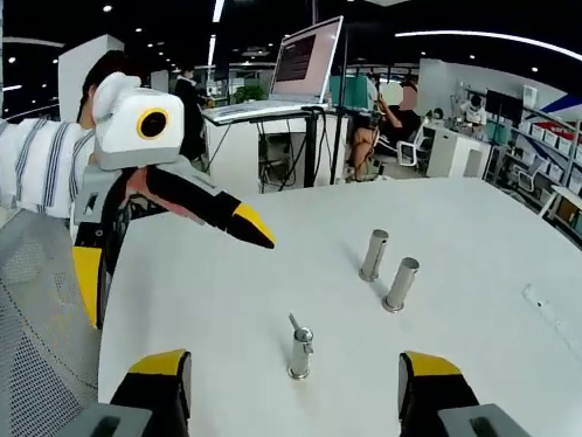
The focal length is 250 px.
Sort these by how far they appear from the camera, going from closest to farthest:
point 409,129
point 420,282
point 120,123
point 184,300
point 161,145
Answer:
1. point 120,123
2. point 161,145
3. point 184,300
4. point 420,282
5. point 409,129

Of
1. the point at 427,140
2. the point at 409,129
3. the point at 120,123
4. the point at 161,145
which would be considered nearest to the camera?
the point at 120,123

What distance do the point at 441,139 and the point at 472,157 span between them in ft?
1.999

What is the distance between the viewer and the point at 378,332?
223 millimetres

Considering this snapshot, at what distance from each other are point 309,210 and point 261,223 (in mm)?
237

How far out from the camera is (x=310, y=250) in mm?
343

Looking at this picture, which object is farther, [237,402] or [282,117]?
[282,117]

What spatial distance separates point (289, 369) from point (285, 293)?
95 millimetres

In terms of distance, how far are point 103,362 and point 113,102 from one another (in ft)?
0.796

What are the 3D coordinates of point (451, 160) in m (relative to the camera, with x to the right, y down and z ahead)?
(2.035, -0.791, 2.625)

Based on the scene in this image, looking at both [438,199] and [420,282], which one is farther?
[438,199]

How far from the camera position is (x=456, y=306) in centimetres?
24.7

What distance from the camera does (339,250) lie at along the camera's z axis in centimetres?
34.5

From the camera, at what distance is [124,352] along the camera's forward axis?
0.180 meters

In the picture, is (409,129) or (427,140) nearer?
(409,129)

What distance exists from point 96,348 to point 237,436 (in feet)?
0.665

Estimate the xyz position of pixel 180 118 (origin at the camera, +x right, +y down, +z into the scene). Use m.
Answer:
(-0.089, -0.085, 0.179)

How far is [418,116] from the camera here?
2.079 m

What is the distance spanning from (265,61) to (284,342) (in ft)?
18.652

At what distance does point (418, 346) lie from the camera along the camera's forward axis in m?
0.204

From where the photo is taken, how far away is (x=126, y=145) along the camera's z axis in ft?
0.504

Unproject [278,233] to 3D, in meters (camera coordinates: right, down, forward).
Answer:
(-0.019, 0.022, 0.379)

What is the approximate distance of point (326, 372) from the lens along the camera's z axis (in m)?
0.185
